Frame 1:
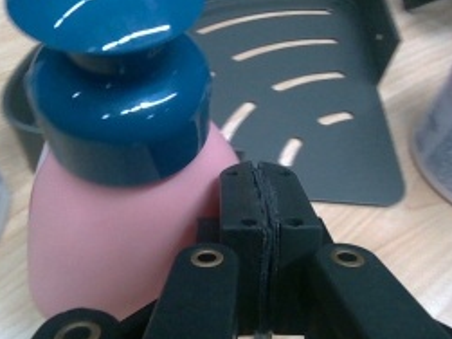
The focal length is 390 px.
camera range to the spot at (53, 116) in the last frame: 77 mm
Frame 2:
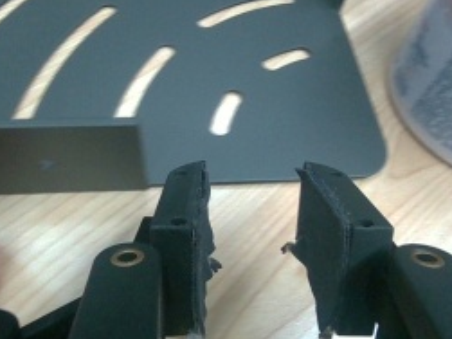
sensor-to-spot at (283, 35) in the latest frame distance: 200 mm
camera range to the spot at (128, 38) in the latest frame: 189 mm
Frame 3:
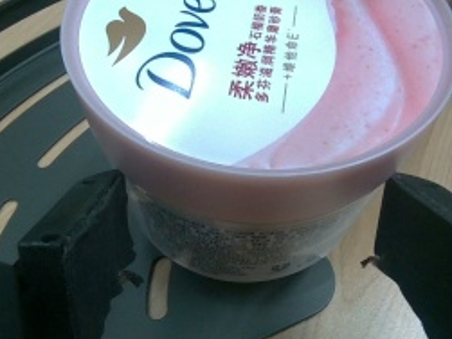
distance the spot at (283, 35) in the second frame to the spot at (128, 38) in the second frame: 77 mm
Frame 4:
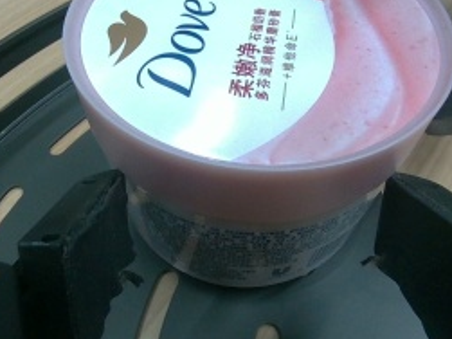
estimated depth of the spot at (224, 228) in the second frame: 144 mm
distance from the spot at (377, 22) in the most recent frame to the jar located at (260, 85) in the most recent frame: 32 mm
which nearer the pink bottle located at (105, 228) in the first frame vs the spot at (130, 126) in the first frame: The spot at (130, 126) in the first frame
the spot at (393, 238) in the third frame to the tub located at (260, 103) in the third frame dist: 43 mm
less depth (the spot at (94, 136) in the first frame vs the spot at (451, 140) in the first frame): The spot at (94, 136) in the first frame
